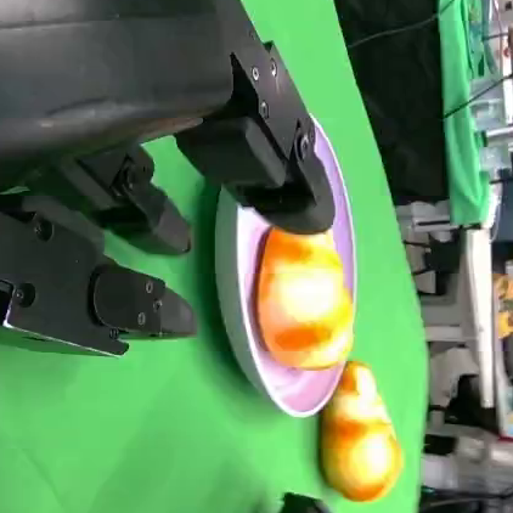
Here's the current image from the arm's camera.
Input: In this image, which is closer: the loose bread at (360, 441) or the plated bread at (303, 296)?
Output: the plated bread
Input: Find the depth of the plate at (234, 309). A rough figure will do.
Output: around 23 centimeters
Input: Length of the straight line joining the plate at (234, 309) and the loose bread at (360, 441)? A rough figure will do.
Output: around 19 centimeters
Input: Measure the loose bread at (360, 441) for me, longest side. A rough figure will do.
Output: around 10 centimeters
